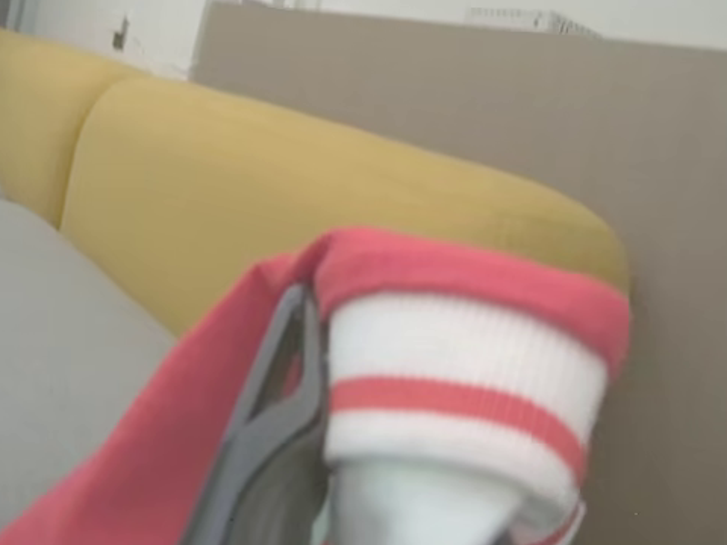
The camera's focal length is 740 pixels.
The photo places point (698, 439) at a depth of 86.1 centimeters.
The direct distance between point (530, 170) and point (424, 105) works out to 25.6 centimeters.
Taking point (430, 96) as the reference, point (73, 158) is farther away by 36.3 centimeters.
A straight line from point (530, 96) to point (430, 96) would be 20.3 centimeters long.
